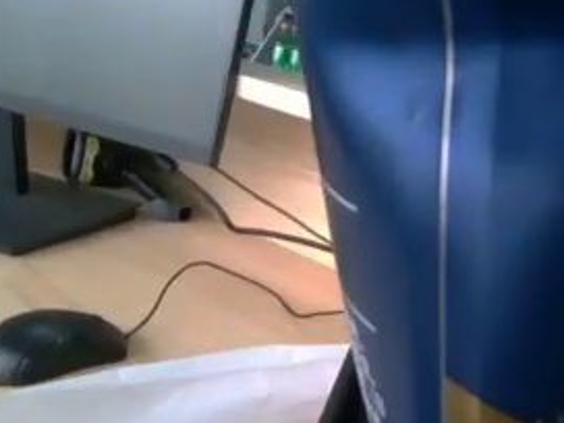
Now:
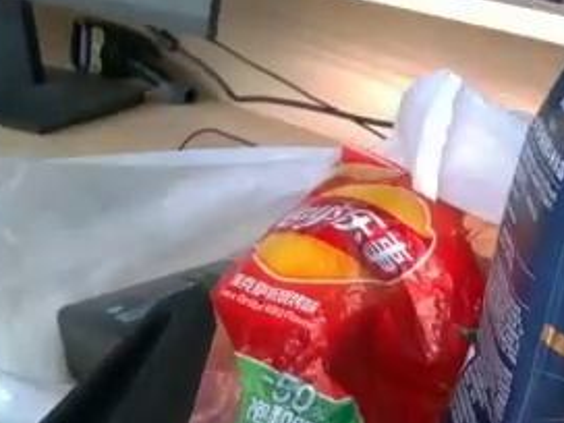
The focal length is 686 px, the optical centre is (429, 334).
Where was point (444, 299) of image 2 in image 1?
out of view
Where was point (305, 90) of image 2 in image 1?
[310, 226]
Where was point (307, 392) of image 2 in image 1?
out of view
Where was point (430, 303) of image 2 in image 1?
out of view
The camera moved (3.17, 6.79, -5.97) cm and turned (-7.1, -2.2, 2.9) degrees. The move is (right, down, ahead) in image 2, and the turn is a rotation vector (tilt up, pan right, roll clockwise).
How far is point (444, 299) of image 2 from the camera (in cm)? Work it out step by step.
In image 1: out of view, so can't triangulate
Estimated depth ~ 27.7 cm
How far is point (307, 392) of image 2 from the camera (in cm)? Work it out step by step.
In image 1: out of view, so can't triangulate
Estimated depth ~ 24.1 cm
